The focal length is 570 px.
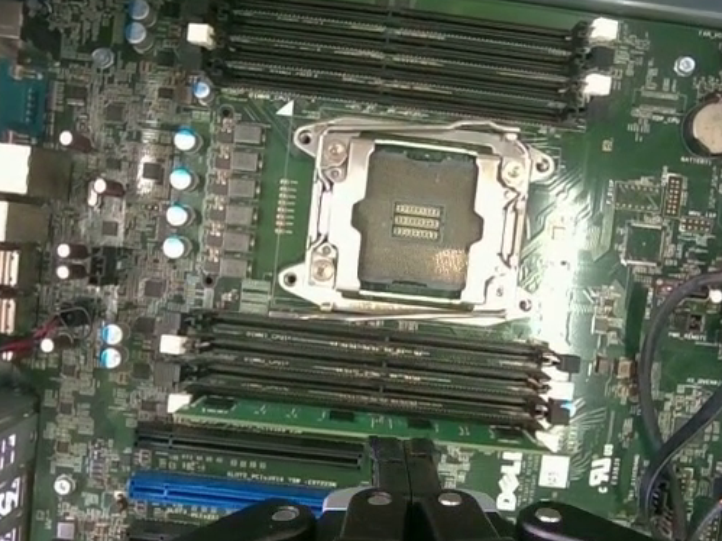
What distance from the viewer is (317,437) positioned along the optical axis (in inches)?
9.00

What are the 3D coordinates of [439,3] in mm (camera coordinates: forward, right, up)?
(222, 31, 104)

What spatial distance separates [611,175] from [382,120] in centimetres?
9.4

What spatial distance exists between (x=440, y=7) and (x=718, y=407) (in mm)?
186

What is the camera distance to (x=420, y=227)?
0.22 meters

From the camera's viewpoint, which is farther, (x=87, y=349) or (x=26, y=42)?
(x=87, y=349)

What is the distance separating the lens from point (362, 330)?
8.88 inches

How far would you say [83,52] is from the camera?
8.92 inches

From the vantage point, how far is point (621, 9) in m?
0.22

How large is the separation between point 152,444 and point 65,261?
0.08 meters

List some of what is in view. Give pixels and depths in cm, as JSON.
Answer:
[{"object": "motherboard", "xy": [641, 216], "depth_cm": 22.6}, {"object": "ram", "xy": [279, 414], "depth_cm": 20.7}]

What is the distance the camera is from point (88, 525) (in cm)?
23.2

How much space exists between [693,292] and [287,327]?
0.16 m

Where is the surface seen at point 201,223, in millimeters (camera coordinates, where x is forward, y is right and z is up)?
(227, -63, 18)

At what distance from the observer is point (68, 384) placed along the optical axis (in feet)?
0.76

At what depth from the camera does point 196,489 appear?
0.734ft
